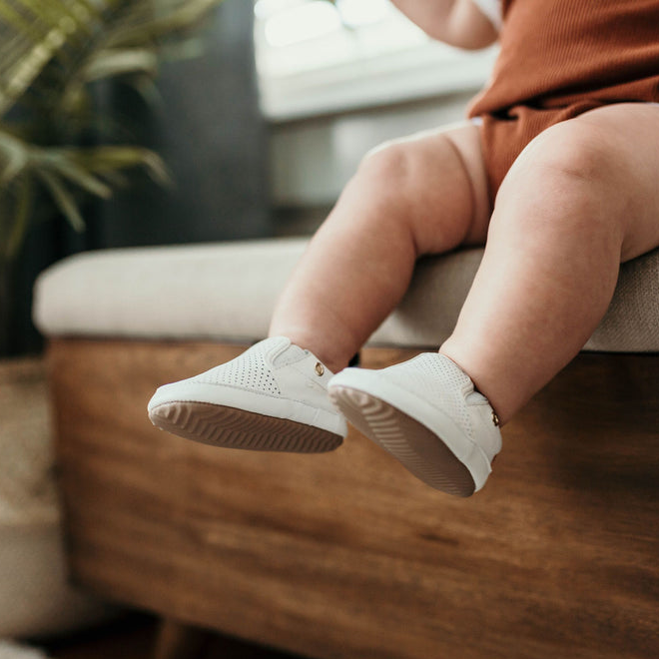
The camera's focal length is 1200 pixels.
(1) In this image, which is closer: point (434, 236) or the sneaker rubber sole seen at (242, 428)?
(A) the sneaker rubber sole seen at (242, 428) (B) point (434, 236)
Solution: (A)
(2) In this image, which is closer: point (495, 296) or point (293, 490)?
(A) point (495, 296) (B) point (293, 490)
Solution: (A)
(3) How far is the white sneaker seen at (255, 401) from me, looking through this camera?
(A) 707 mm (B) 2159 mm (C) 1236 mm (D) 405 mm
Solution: (A)
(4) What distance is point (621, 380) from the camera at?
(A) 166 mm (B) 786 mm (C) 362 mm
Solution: (B)
